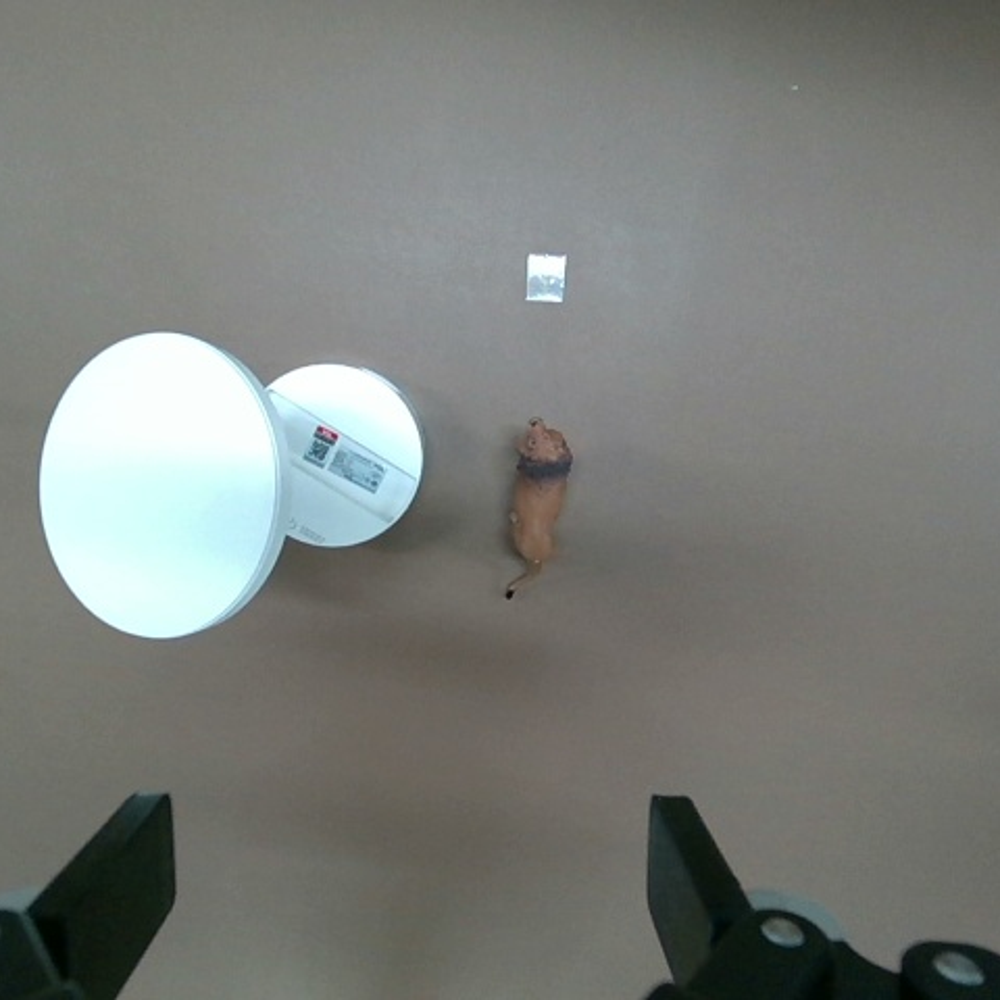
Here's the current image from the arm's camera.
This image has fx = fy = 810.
- fingertip centering move for the fuzzy brown plush at column 544, row 453: 5.7 cm to the right; 6.7 cm up
- the fuzzy brown plush at column 544, row 453 ahead of fingertips along the gripper's pointing direction: 31.9 cm
